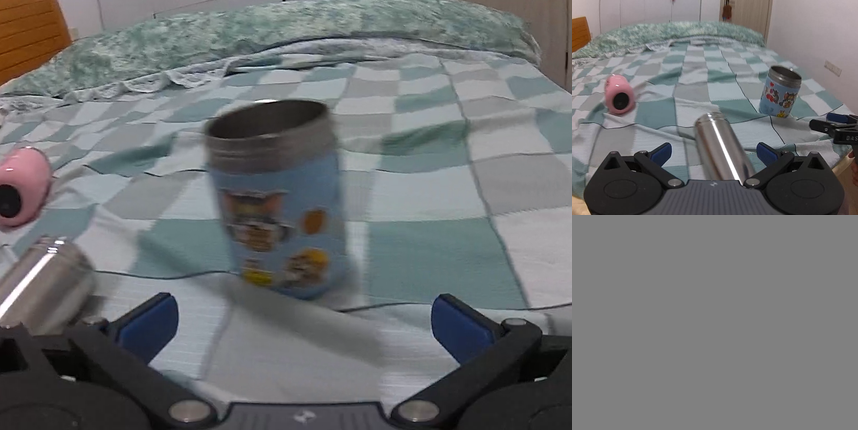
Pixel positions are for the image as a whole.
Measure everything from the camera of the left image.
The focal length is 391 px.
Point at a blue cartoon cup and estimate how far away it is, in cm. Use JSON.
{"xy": [282, 204], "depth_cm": 20.6}
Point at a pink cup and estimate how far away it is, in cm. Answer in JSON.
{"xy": [17, 193], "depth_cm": 38.0}
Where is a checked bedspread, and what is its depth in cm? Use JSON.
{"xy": [541, 193], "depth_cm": 29.9}
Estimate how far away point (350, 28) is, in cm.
88.5
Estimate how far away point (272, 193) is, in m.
0.203
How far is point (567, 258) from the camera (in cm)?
22.6
